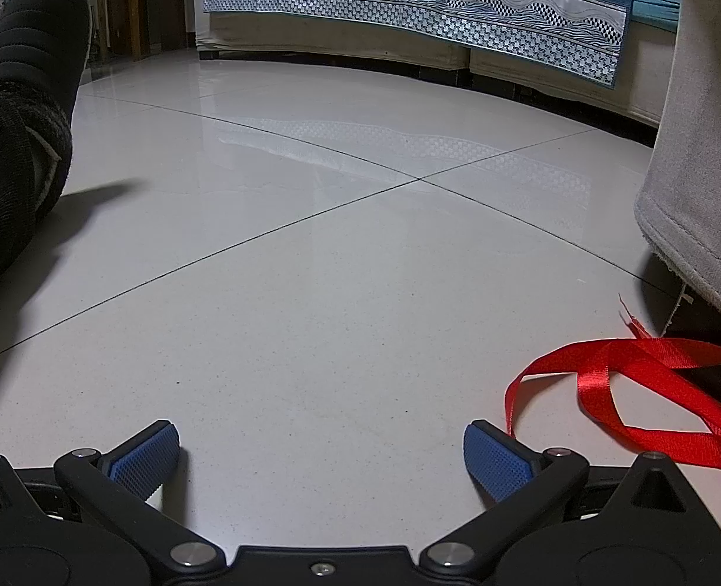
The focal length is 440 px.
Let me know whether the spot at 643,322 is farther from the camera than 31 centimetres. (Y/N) N
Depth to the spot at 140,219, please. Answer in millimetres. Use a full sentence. The estimated depth of the spot at 140,219 from the camera is 301 millimetres.
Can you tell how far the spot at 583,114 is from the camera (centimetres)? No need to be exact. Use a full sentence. From where the picture was taken, the spot at 583,114 is about 84 centimetres away.
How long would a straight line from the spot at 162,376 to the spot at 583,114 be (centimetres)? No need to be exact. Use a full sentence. The vector from the spot at 162,376 to the spot at 583,114 has a length of 99 centimetres.
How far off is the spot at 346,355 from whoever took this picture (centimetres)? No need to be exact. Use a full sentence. Along the camera's viewing axis, the spot at 346,355 is 20 centimetres out.
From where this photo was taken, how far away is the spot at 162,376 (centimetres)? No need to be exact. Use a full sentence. The distance from the camera to the spot at 162,376 is 17 centimetres.
